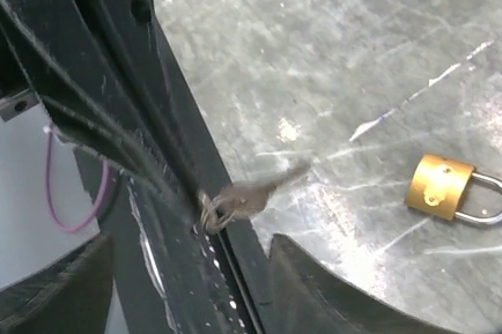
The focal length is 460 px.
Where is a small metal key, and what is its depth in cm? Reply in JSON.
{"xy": [230, 207], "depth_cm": 17.2}
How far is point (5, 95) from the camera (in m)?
0.188
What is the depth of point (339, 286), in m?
0.098
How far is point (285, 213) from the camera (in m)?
0.361
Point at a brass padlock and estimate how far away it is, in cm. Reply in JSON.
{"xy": [442, 178], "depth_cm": 28.4}
